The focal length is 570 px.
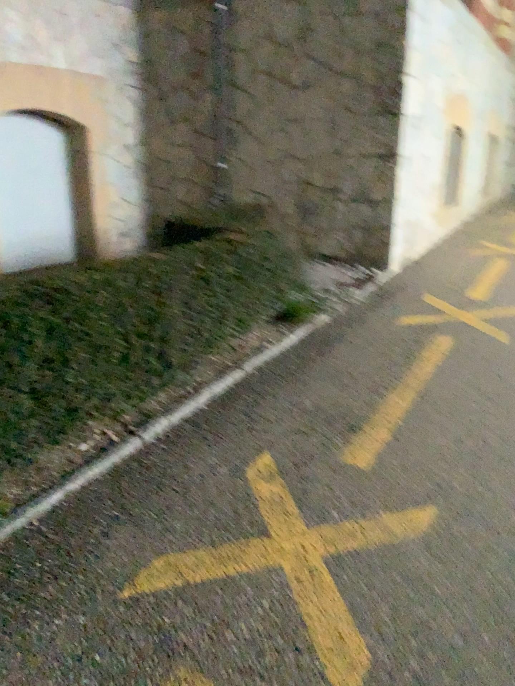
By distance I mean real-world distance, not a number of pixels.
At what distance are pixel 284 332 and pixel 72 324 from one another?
186 cm

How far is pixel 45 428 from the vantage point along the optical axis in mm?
2305

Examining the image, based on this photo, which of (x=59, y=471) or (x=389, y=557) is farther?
(x=59, y=471)

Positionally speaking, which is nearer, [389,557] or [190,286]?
[389,557]

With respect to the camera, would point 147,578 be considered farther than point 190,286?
No

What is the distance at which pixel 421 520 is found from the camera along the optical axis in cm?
215

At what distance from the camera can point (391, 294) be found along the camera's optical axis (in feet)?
16.3

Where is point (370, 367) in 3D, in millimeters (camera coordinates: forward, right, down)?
(3633, 728, 203)

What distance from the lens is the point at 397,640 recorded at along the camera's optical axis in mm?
1688

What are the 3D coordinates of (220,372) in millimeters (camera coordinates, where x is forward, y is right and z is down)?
(3385, -218, 221)

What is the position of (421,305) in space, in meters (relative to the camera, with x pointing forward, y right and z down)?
(4.72, 1.37, -0.25)

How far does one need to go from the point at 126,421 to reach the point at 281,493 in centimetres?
84

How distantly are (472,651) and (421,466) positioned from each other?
3.17 feet

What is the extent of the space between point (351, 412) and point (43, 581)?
1791 millimetres

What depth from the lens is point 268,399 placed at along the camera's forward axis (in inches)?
124

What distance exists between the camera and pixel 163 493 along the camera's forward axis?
7.72ft

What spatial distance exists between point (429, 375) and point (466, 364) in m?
0.41

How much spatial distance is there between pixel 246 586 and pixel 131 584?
1.25ft

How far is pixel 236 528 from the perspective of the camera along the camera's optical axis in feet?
7.11

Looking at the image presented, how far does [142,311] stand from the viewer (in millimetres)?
2648

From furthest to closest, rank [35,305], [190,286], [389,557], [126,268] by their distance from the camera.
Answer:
[190,286]
[126,268]
[35,305]
[389,557]

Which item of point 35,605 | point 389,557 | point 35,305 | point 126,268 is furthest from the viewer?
point 126,268

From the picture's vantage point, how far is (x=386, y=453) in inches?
105
